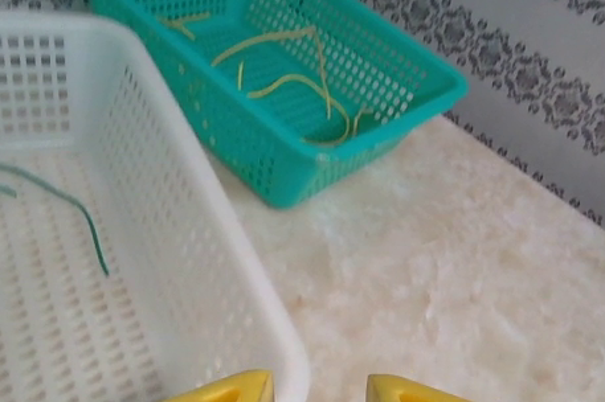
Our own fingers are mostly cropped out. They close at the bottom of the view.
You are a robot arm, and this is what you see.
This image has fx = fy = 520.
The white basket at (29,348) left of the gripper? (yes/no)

Yes

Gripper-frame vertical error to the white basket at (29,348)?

Move 14.4 centimeters down.

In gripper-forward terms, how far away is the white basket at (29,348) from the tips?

Something like 17.5 centimeters.

